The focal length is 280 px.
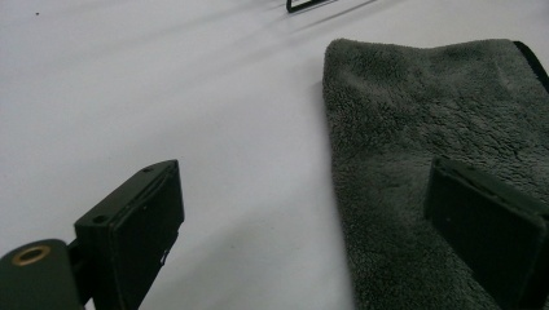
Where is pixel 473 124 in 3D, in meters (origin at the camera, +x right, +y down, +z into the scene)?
(0.119, -0.018, 0.168)

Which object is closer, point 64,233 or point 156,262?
point 156,262

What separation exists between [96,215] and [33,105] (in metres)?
0.154

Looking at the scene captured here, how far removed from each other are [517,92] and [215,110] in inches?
7.92

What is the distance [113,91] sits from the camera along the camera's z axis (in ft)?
0.589

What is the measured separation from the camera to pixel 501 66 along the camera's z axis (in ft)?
0.665

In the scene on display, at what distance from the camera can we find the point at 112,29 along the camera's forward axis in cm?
21.5

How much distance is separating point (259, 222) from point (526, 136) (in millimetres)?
165

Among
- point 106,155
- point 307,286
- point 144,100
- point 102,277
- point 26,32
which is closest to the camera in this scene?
point 102,277

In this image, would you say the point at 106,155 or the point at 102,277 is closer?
the point at 102,277

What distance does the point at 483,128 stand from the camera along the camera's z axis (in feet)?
0.546

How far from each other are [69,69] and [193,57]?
0.082 meters

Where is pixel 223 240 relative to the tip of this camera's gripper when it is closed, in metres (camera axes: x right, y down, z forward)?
(-0.034, 0.033, 0.019)

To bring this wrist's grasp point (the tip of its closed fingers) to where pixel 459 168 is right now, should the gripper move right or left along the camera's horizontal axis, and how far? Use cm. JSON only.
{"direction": "right", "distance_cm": 4.4}

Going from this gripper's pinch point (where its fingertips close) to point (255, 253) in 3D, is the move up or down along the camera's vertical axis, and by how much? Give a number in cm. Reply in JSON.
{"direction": "down", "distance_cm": 3.9}

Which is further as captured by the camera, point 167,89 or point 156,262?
point 167,89

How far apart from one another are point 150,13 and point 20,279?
23.6cm

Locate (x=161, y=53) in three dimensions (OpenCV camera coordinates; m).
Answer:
(-0.083, -0.074, 0.204)

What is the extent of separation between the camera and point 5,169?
14.2 centimetres

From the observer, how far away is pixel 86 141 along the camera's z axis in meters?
0.157

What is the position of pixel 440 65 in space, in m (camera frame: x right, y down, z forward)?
(0.117, -0.064, 0.196)

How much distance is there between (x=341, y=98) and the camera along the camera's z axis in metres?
0.179

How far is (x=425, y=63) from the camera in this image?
0.194 m

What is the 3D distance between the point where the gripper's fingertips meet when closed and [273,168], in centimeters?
4.6

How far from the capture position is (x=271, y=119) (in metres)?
0.179

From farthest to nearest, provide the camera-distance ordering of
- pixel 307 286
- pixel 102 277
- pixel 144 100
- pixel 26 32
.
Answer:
pixel 26 32, pixel 144 100, pixel 307 286, pixel 102 277

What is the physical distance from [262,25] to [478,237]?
0.221m
